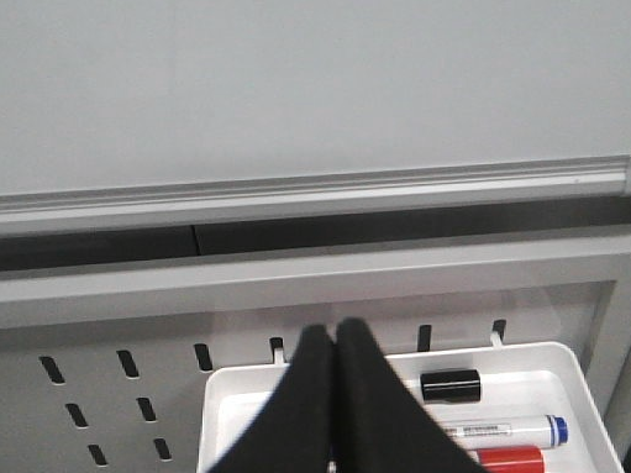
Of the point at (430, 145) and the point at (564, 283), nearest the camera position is the point at (430, 145).
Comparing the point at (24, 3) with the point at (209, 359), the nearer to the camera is the point at (24, 3).
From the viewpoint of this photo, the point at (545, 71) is 22.3 centimetres away.
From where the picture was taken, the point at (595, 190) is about 25.3 centimetres away.
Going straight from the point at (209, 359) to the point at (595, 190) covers 21.2 centimetres.
